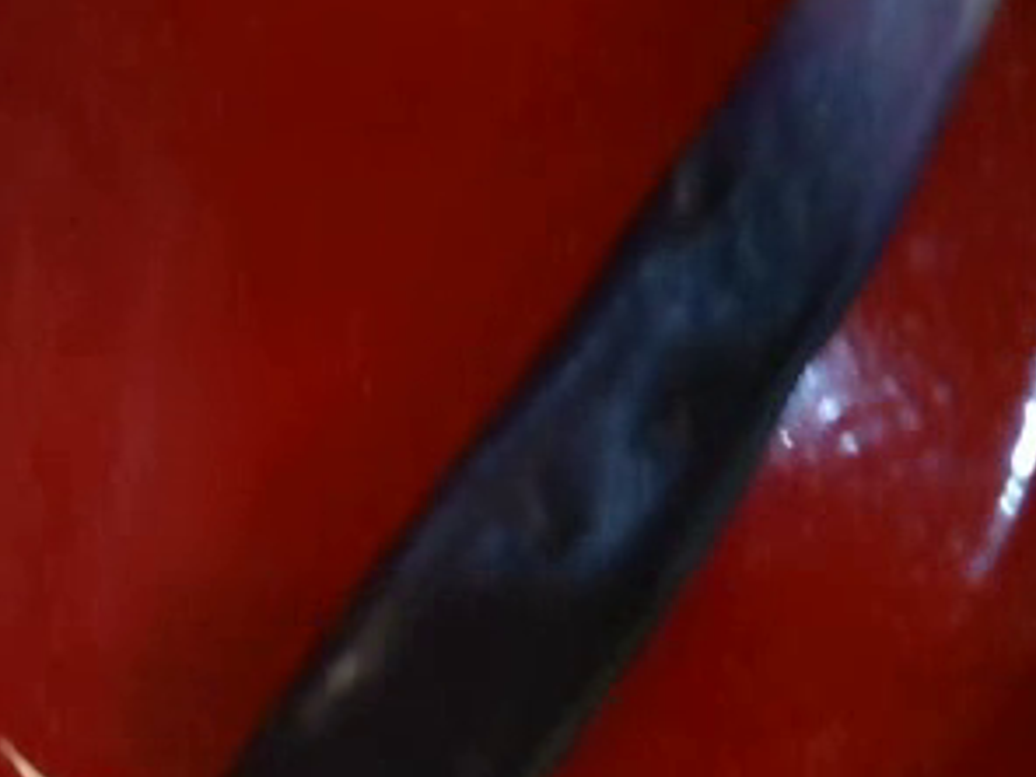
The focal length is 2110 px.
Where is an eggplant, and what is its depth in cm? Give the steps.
Pixel: (509, 607)
Endpoints: (544, 353), (739, 489)
Size in the image = √((739 − 544)² + (489 − 353)²) = 238 px
Real size ≈ 3.2 cm
Depth = focal length × real size ÷ size in the image = 2110 × 3.2 ÷ 238 = 28.4 cm
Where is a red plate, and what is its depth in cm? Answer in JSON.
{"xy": [113, 173], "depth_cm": 32.7}
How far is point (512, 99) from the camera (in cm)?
31.7
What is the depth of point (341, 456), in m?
0.32
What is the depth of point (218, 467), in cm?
32.7
